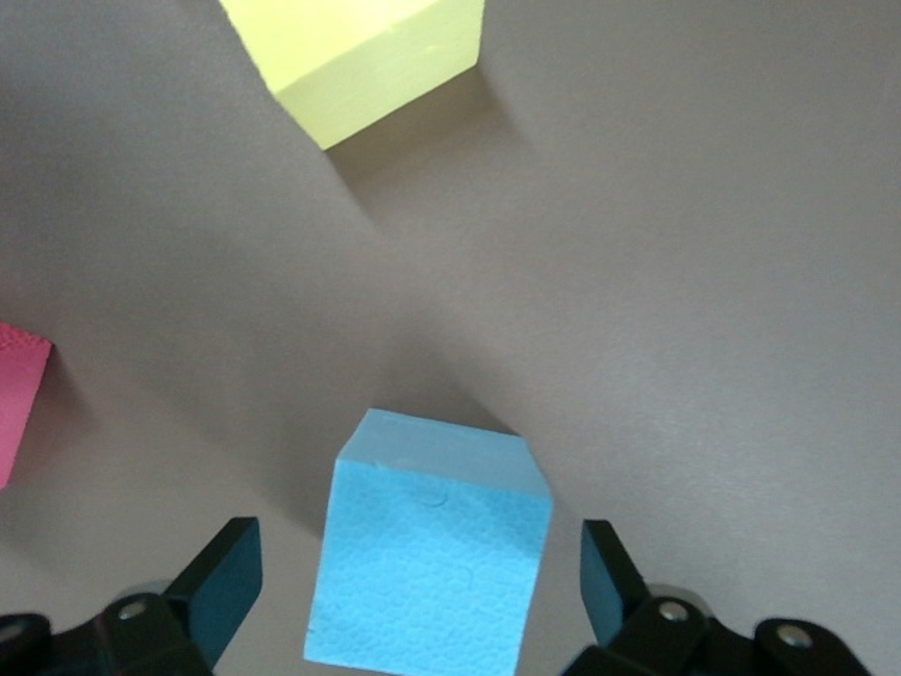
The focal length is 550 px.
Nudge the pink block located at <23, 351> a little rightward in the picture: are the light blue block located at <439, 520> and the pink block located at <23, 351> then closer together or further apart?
Closer together
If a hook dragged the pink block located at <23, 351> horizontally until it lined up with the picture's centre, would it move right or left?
Right
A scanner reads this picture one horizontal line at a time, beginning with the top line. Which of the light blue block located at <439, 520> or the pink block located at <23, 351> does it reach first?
The pink block
